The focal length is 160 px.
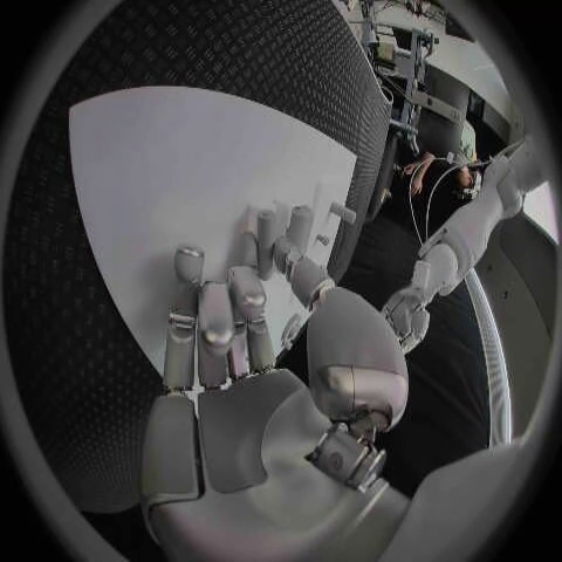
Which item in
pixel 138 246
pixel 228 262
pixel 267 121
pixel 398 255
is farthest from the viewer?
pixel 398 255

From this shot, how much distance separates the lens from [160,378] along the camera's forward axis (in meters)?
0.12

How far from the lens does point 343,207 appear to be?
0.23 meters

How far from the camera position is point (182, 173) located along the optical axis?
7.4cm

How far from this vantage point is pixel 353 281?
1373 millimetres

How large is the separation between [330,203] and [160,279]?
0.24 meters

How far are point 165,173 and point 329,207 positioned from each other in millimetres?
235

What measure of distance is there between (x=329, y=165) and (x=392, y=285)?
1666mm

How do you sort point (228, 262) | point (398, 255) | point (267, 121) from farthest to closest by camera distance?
point (398, 255) → point (228, 262) → point (267, 121)

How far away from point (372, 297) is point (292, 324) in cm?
126.8

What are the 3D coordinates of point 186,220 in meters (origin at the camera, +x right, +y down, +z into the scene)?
(-0.057, -0.031, 0.089)

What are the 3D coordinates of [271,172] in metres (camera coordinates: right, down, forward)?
(-0.005, -0.074, 0.123)

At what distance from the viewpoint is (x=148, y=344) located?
0.10 metres

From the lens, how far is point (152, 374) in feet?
0.37

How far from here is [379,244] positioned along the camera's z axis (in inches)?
72.48

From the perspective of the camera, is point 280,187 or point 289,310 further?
point 289,310

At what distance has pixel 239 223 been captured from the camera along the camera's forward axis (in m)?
0.12

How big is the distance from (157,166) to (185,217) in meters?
0.03

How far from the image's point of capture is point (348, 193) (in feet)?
1.02

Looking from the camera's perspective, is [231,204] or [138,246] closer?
[138,246]

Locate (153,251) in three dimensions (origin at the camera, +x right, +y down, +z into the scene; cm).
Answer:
(-7.5, -1.4, 7.9)

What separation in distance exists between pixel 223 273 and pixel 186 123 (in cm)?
9.5
